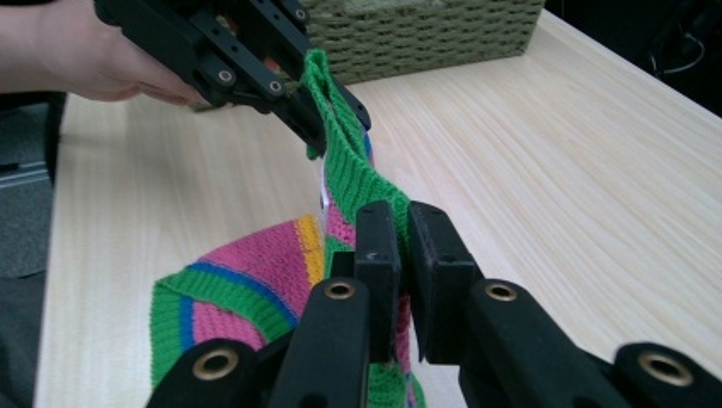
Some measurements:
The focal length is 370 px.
Range to the point at (663, 274)?
Answer: Approximately 256 millimetres
What distance is the point at (229, 70) from the camera at?
Answer: Approximately 168 millimetres
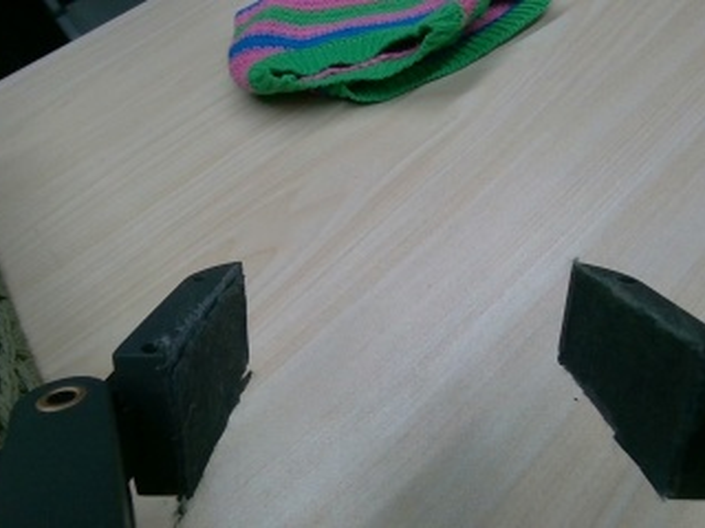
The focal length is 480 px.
Range to the point at (684, 249)?
Answer: Approximately 165 millimetres
What distance is the point at (150, 146) from the camera at?
Answer: Approximately 291 millimetres
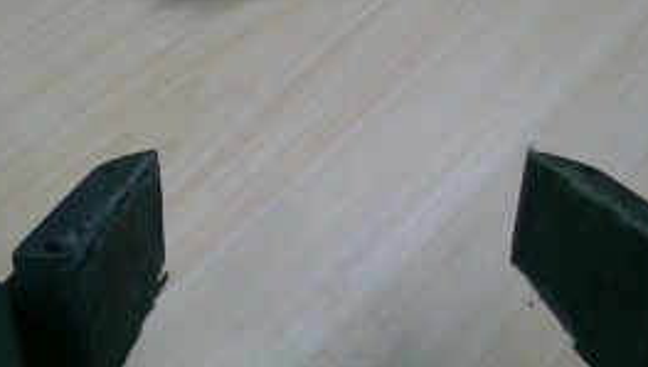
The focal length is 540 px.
Range to the point at (20, 309)?
Answer: Approximately 67 millimetres
What distance is the point at (582, 97) from the camera at?
Answer: Approximately 188 millimetres
